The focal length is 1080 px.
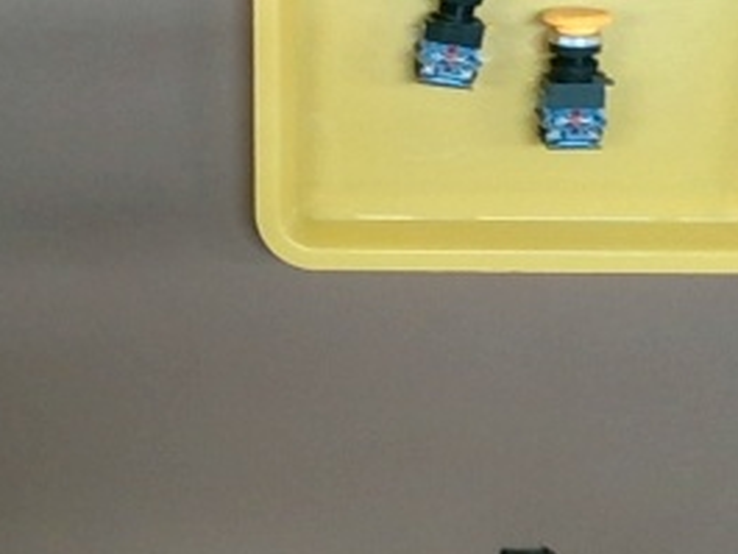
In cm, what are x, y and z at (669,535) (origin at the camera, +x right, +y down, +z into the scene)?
(20.1, 17.4, 77.1)

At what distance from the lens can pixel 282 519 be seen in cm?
75.3

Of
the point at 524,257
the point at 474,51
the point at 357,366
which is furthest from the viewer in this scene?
the point at 357,366

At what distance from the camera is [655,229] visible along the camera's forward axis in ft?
2.259

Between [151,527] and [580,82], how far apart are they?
1.352 ft

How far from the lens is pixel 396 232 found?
675 mm

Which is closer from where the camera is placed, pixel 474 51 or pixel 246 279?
pixel 474 51

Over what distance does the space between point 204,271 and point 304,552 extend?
0.709 ft

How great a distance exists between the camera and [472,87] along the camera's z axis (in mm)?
656

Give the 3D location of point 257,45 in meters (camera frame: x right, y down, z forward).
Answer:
(-0.065, -0.134, 0.615)

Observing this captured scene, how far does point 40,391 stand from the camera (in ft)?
2.330

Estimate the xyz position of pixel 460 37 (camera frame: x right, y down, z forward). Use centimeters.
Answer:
(5.3, -13.8, 62.1)

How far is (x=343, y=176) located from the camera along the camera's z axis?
0.672 metres

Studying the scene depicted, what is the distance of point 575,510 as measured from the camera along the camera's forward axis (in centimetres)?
76.1

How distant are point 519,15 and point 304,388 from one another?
27.5 cm

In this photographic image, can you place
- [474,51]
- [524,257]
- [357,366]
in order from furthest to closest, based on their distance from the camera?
[357,366] > [524,257] > [474,51]

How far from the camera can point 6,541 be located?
74.9 centimetres

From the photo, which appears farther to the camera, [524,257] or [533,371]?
[533,371]

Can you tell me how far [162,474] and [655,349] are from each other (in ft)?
1.101

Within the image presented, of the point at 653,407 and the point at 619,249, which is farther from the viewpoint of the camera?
the point at 653,407

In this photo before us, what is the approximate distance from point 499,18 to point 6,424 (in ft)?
1.368

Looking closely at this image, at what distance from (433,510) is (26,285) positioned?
312mm

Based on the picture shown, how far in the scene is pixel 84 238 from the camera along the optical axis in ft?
2.212
